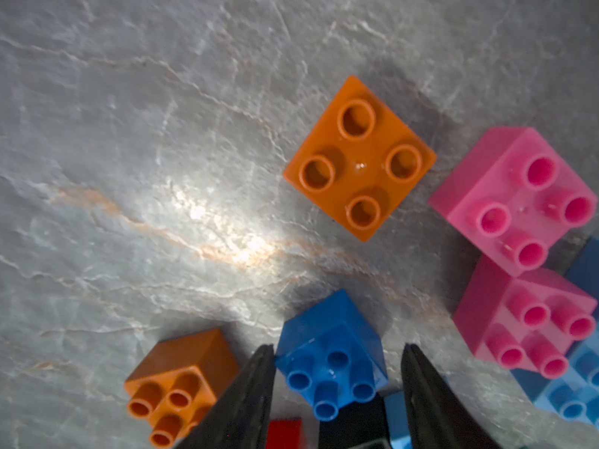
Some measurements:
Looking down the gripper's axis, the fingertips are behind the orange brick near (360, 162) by 0.6 cm.
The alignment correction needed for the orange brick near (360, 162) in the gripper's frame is 0.6 cm to the right and 6.9 cm up.
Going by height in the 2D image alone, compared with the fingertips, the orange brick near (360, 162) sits higher.
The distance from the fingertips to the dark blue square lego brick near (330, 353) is 1.2 cm.
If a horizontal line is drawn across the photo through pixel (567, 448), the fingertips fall above it.
